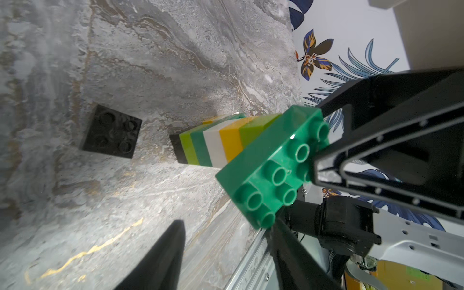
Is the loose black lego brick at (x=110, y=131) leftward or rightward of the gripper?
Left.

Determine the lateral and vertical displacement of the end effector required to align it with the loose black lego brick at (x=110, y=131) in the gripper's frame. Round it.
9 cm to the left, then 4 cm up.

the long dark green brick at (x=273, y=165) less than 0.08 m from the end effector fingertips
Yes.

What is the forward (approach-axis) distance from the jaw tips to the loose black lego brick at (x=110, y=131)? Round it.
Approximately 5 cm.

